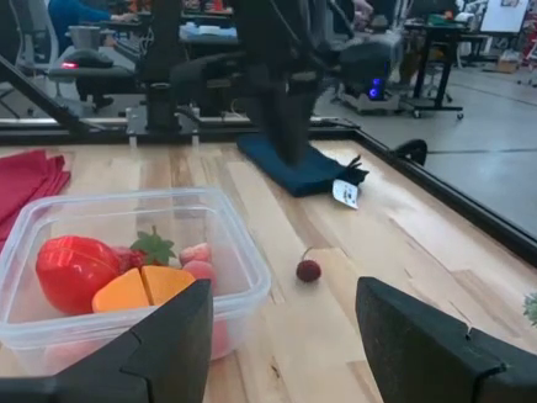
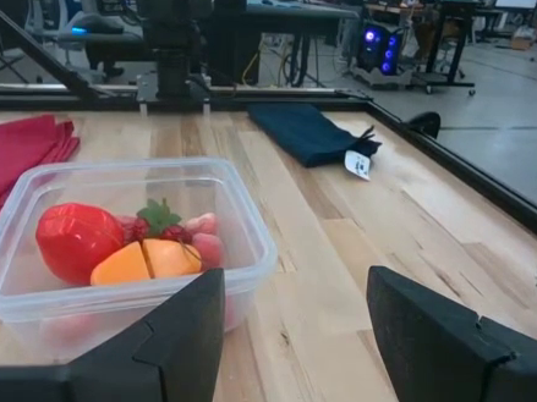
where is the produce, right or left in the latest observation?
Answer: Left.
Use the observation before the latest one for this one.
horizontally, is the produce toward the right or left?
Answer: Left.
